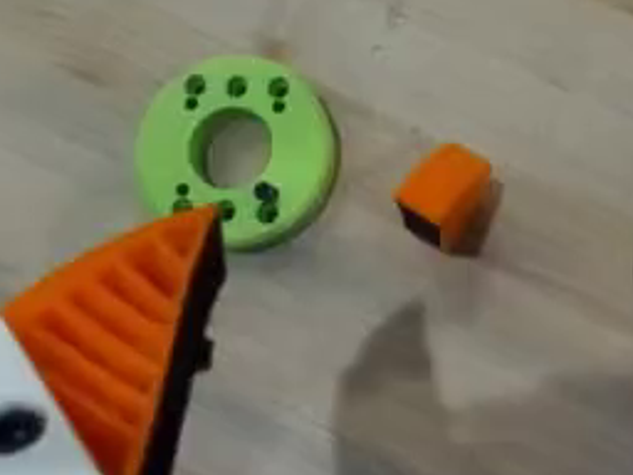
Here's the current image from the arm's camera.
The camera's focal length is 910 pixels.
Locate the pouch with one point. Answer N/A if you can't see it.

N/A

